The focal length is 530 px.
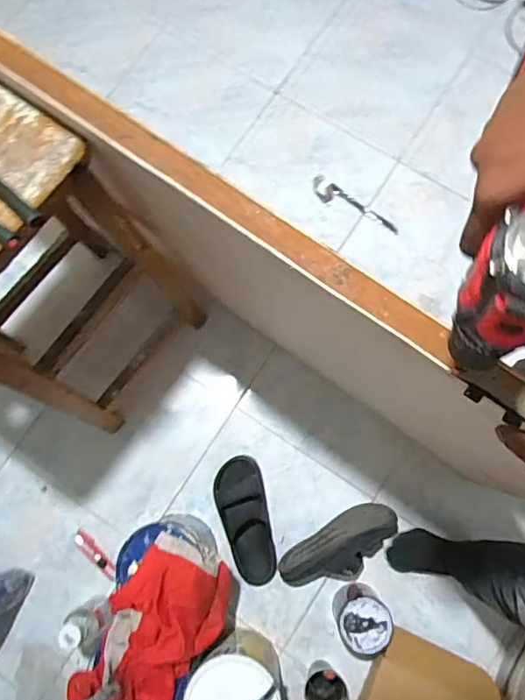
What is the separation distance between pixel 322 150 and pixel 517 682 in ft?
4.32

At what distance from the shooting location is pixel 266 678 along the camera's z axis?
101.7 centimetres

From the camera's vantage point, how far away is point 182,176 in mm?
562

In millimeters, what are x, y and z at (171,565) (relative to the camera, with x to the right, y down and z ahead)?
(-178, 421, 1043)

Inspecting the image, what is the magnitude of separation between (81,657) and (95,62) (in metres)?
1.56

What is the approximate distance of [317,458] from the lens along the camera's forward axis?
128.1 centimetres

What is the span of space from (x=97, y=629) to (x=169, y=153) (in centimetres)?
104.8

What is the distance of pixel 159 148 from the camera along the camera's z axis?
1.852ft

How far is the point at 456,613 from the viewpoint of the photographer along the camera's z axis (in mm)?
1200

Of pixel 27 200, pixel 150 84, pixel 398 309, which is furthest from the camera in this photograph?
pixel 150 84

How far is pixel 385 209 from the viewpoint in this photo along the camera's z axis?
1408 mm

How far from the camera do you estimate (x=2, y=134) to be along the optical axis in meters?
0.62

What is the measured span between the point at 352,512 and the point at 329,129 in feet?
3.29

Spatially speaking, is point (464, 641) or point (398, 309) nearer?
point (398, 309)

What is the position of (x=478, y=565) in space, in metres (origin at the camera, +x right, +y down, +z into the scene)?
(0.389, 0.387, 0.958)

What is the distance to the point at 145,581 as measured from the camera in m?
1.03

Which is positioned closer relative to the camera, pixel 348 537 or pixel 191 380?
pixel 348 537

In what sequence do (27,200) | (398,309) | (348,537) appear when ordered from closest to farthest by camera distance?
1. (398,309)
2. (27,200)
3. (348,537)

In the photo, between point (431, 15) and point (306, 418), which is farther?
point (431, 15)

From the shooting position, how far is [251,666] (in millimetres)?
1029

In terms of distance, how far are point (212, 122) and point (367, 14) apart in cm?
55.0

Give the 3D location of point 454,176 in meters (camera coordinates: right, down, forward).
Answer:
(0.512, -0.463, 1.419)

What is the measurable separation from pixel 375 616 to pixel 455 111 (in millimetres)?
1288
